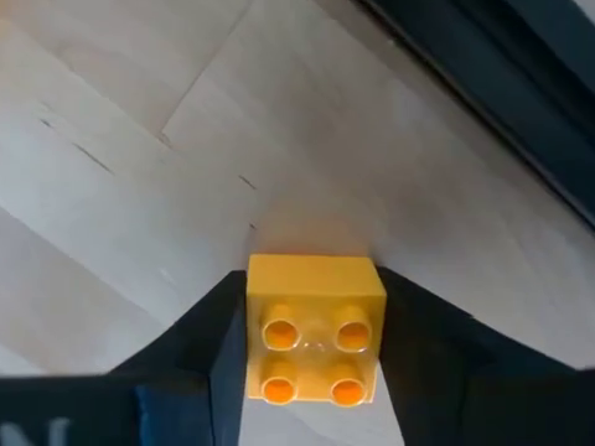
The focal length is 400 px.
Checking: how far is the small yellow studded plastic brick located at (315, 328) from my camera right now? (Unit: m) Answer in JSON.

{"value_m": 0.094}

For this image, is the surface at (462, 322) less than 0.1 meters away from the camera? Answer in JSON.

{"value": true}

Tell me the distance from the viewpoint to the surface at (260, 47). (Unit: m) Answer in JSON.

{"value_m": 0.091}

